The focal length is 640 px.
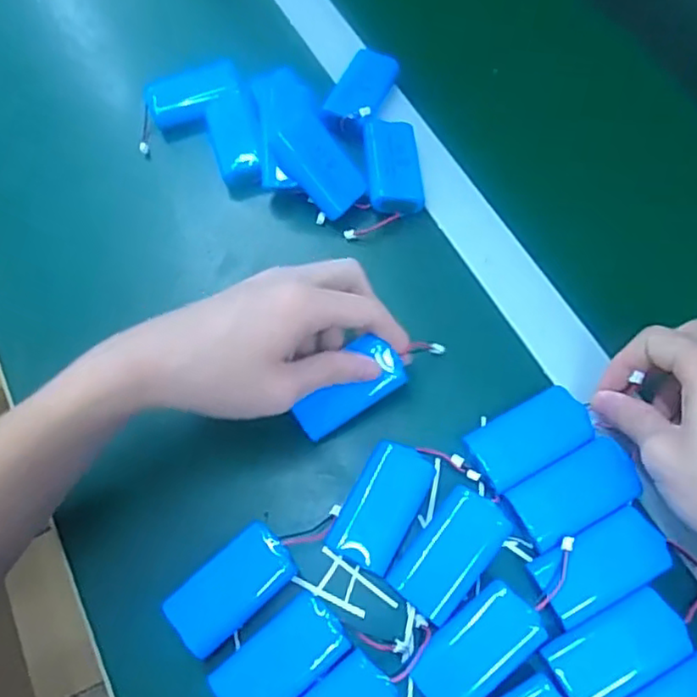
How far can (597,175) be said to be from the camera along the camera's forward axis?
510mm

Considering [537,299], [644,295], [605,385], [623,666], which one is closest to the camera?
[623,666]

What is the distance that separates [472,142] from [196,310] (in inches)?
12.23

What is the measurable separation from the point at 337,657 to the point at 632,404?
0.205 meters

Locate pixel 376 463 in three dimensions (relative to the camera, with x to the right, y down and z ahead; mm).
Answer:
(16, 66, 365)

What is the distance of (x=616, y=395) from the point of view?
0.353 metres

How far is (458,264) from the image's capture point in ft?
1.395

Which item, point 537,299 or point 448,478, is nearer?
point 448,478

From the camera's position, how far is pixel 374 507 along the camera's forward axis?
1.181 ft

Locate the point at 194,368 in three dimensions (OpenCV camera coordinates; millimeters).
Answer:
(-75, 10, 312)

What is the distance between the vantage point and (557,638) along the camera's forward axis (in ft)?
1.058

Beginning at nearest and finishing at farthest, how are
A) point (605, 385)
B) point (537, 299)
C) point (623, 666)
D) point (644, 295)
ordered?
point (623, 666), point (605, 385), point (537, 299), point (644, 295)

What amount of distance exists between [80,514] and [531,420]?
26.8cm

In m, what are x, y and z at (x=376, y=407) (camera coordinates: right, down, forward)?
(0.017, 0.036, 0.392)

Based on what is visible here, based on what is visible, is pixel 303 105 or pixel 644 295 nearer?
pixel 303 105

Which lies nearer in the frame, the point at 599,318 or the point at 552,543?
the point at 552,543

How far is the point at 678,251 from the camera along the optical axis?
0.485 meters

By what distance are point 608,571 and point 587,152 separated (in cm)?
33.4

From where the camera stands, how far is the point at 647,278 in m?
0.497

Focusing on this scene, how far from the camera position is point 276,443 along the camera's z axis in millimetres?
393

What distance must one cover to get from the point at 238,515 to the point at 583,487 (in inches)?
7.90

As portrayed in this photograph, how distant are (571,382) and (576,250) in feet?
0.583

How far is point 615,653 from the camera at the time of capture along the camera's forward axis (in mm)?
317
